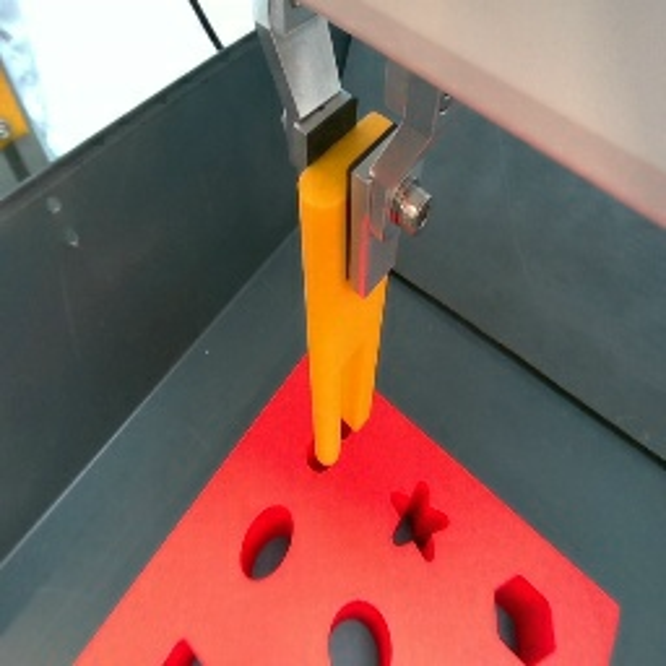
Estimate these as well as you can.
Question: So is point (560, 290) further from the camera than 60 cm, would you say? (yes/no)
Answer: no

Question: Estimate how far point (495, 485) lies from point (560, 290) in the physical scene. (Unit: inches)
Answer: 5.5 in

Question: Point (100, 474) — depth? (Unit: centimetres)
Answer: 31.2 cm

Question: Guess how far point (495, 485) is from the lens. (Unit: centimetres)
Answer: 31.9 cm

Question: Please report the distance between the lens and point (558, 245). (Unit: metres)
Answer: 0.345 m

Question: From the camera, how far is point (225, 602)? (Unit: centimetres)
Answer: 23.0 cm

